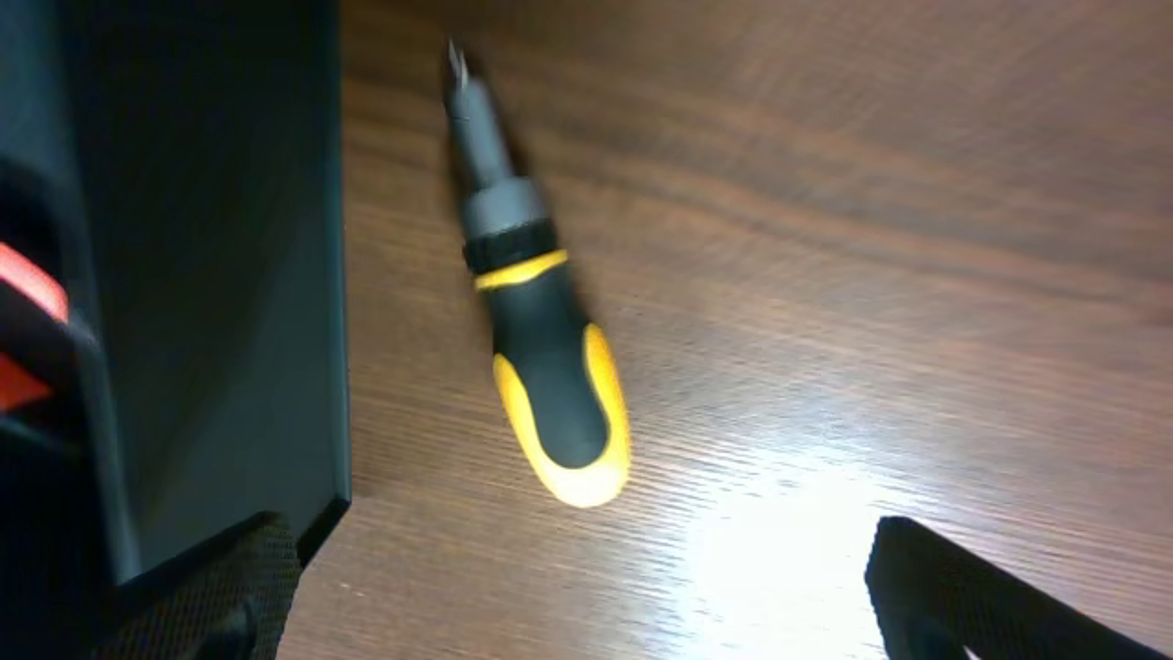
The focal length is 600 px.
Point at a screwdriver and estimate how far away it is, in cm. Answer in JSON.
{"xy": [556, 374], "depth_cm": 14.7}
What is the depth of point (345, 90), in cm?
15.9
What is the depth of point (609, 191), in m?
0.164
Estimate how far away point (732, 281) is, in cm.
17.0
